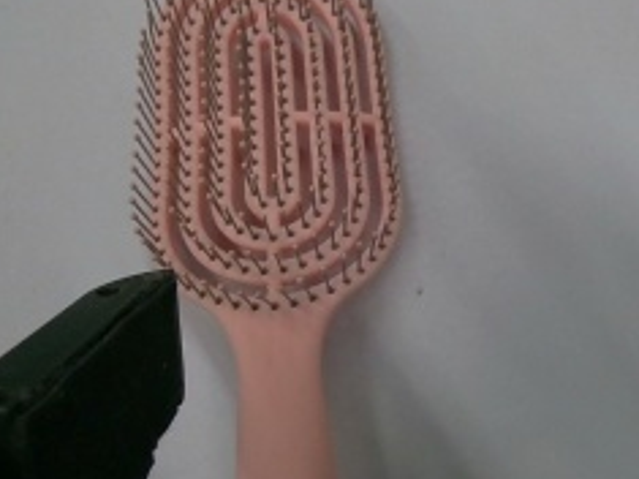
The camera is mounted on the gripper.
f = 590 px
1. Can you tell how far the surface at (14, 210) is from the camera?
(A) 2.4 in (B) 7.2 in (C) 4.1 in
(B)
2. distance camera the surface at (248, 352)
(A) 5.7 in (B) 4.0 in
(A)
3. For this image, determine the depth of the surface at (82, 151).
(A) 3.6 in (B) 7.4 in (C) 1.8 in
(B)
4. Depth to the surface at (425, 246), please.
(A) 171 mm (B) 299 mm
(A)
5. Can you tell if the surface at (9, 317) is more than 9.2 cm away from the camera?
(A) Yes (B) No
(A)
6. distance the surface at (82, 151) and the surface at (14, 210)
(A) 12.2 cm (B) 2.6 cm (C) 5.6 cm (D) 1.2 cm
(B)
